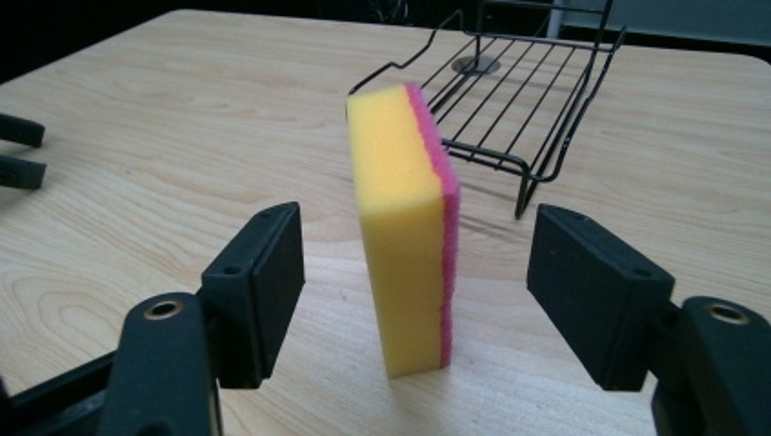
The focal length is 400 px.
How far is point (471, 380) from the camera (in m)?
0.180
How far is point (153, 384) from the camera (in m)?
0.050
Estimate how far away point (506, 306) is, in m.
0.205
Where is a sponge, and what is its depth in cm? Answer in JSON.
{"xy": [406, 180], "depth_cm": 11.4}
